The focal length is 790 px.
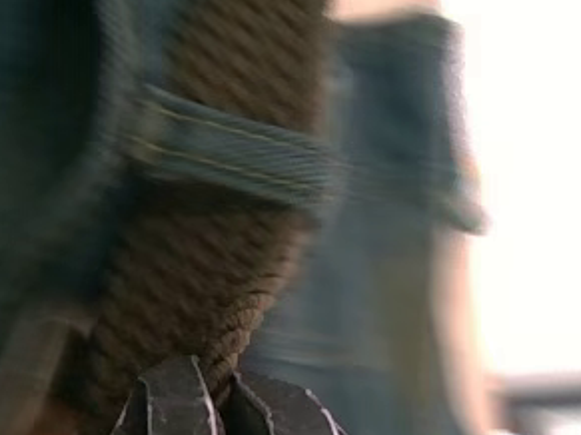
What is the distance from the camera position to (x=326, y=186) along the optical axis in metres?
0.108

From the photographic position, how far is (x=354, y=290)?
12.01 inches

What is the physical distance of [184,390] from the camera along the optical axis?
8.2 cm

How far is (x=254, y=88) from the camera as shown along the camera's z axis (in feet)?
0.366

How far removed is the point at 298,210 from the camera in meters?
0.106

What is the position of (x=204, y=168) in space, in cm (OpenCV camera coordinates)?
(-1.1, -0.6, 10.3)

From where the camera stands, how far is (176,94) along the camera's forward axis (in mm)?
109

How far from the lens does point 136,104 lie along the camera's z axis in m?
0.104

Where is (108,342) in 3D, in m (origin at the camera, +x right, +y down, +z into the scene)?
(-0.024, 0.017, 0.102)

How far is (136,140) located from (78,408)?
3.8 cm

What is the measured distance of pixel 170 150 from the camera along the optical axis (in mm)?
103

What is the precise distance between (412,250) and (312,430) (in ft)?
0.970

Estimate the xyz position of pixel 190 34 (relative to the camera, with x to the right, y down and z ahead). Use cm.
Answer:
(-1.5, -2.7, 11.7)

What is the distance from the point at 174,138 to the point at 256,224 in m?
0.016

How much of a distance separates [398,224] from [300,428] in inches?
11.39

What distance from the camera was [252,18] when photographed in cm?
11.7

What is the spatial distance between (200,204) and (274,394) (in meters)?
0.030
